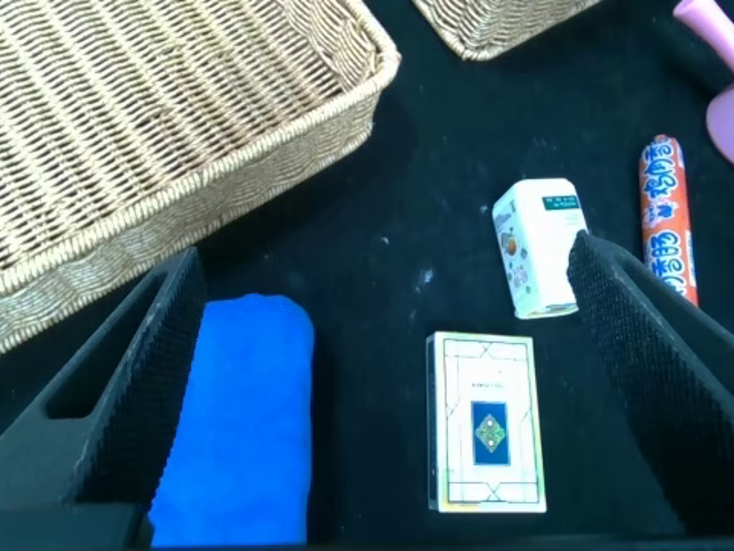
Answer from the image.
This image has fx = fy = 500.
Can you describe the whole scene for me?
A dark surface holds a folded blue cloth, a patterned card-style box, a small white carton and a sausage in an orange-red wrapper with Chinese writing. Two woven tan baskets sit toward the top, and part of a pink and purple object shows at the right edge. The black jaws of a gripper reach in from both sides.
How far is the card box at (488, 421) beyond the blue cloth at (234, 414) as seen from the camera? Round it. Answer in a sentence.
How much farther the card box at (488, 421) is than the blue cloth at (234, 414) from the camera: 6 cm.
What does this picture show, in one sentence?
It shows a gripper's view of a dark surface with woven baskets, a blue cloth, small boxes and a wrapped sausage on it.
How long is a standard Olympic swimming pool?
A standard Olympic swimming pool is 50 metres long.
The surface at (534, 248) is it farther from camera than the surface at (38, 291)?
Yep.
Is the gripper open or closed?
It is open.
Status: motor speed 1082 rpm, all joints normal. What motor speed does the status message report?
The reported motor speed is 1082 rpm.
